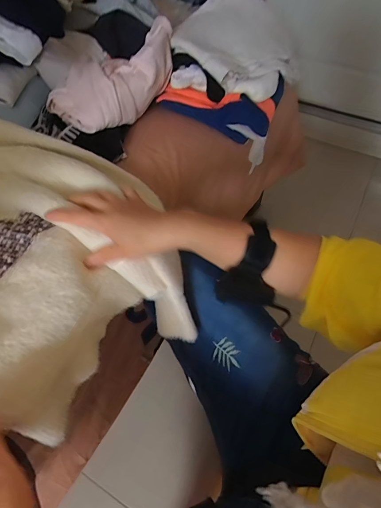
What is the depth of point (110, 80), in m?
0.522
